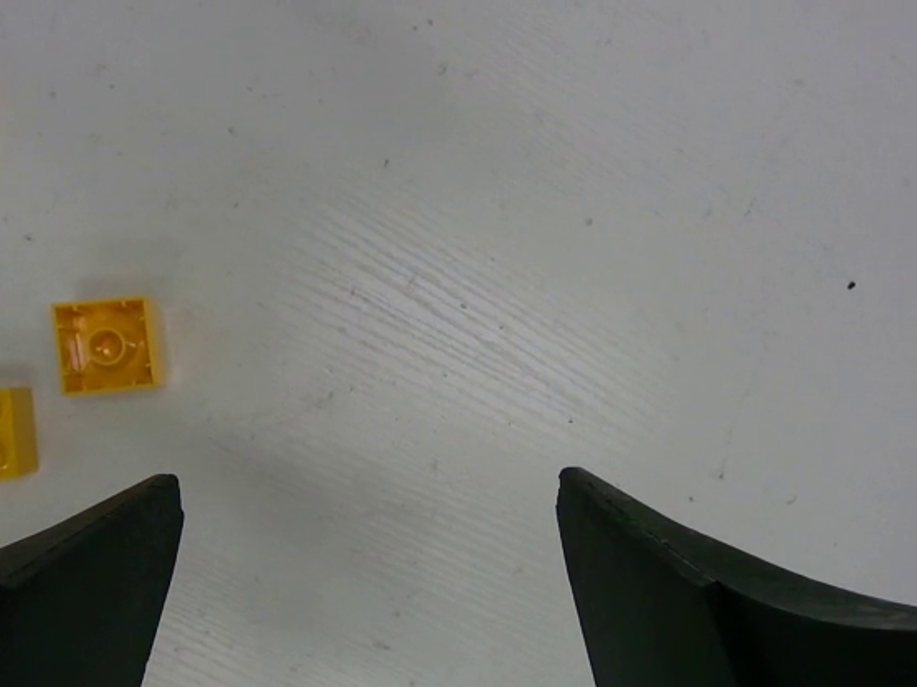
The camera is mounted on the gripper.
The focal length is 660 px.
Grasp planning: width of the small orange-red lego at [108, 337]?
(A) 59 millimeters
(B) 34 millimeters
(B) 34 millimeters
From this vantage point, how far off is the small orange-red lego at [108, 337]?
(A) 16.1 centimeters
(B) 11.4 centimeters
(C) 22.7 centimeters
(C) 22.7 centimeters
